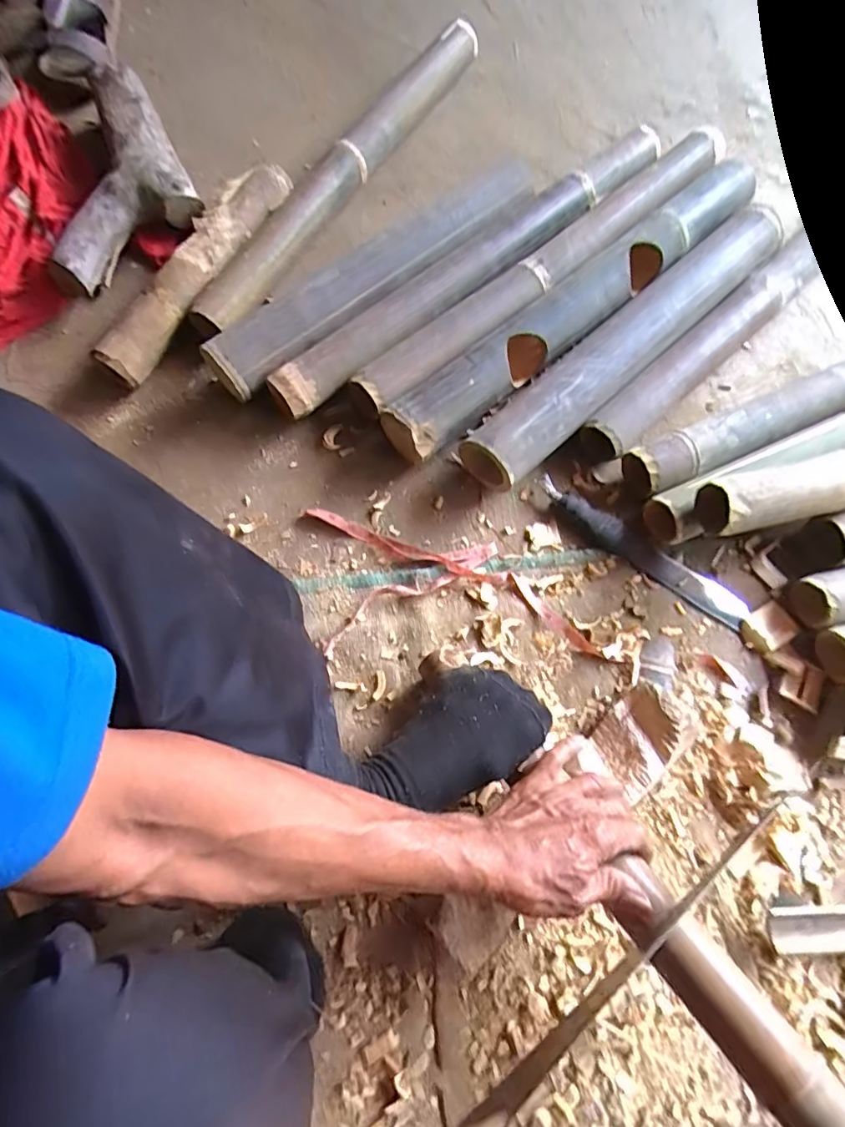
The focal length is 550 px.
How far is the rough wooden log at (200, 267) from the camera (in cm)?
67.7
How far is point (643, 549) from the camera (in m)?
0.615
